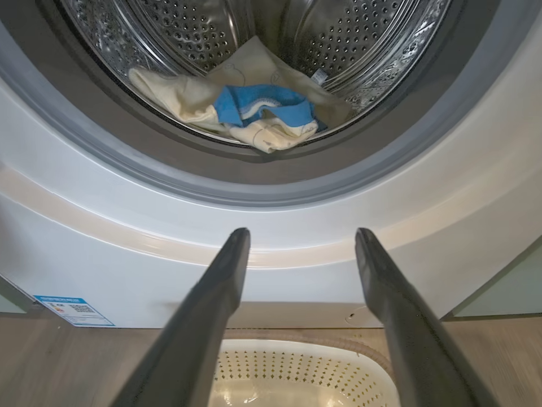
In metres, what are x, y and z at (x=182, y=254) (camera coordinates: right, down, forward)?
(-0.092, 0.054, 0.303)

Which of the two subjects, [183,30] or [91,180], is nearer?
[91,180]

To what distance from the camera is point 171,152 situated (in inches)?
9.81

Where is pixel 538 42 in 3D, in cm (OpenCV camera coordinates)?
(15.9, -9.7, 13.9)

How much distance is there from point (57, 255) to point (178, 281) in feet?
0.399

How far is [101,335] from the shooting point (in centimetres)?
50.2

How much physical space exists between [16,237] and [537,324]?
82.3 cm

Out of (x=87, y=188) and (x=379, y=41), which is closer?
(x=87, y=188)

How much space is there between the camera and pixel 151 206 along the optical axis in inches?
10.56

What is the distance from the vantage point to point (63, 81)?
0.640ft

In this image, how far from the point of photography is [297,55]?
47.2cm

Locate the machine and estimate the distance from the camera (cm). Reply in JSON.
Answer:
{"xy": [114, 237], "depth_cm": 28.3}

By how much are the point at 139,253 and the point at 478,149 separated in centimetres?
32.2

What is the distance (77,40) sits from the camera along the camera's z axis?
8.73 inches

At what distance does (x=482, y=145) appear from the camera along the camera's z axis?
0.639 ft

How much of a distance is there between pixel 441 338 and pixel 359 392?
0.402 metres

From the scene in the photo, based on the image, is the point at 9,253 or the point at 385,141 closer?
the point at 385,141

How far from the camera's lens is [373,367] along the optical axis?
325mm
